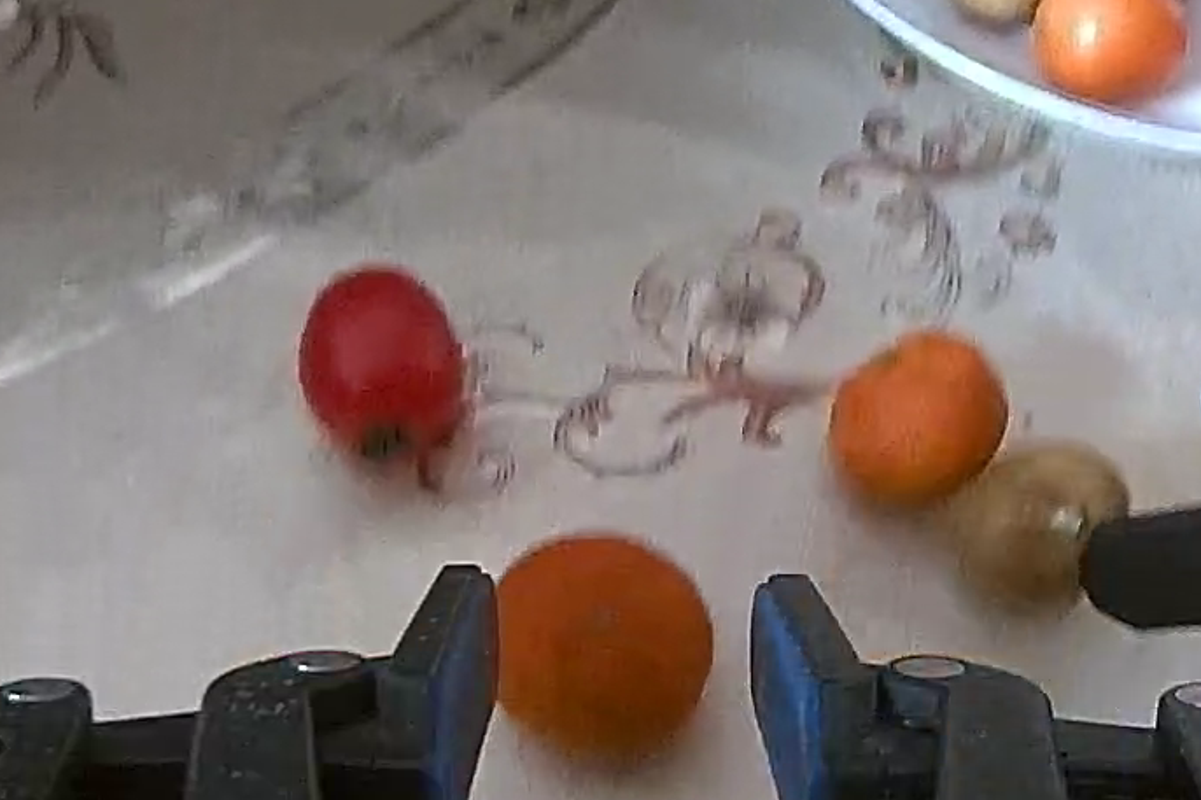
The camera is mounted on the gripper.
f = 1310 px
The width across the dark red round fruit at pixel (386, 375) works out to 3cm.
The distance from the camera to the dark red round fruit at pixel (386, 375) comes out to 22cm.
